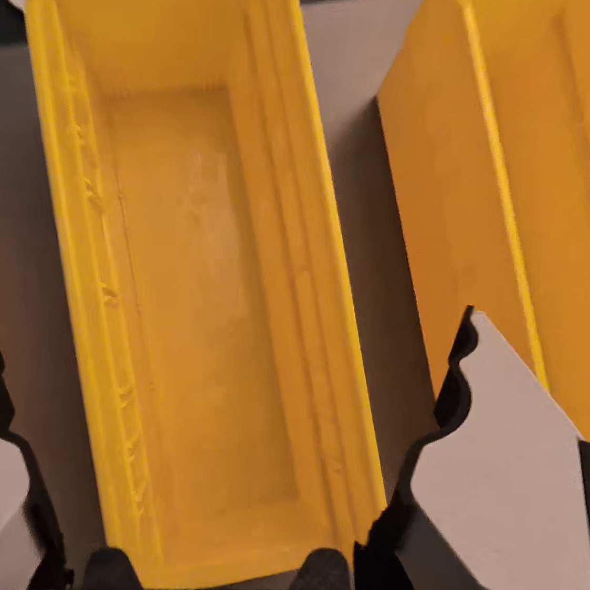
What is the distance between the camera and the bin at pixel x=203, y=263? Tell me briefly.
Around 26.0 cm.
What is the distance between the camera and point x=178, y=344? Tell me briefly.
Around 24.9 cm.
What is the distance between the camera and point x=433, y=480? Tell me briefly.
Around 7.3 cm.
What is the distance between the camera and point x=451, y=66? Tell me briefly.
Around 21.5 cm.
What is the distance between the camera and point x=239, y=370? Tell me briefly.
Around 25.5 cm.
What is the distance between the camera and point x=567, y=337? Tell me briefly.
Around 28.5 cm.
How far is the bin at pixel x=203, y=263 located from point x=451, y=66? Tell me briefly.
Close to 15.7 cm.
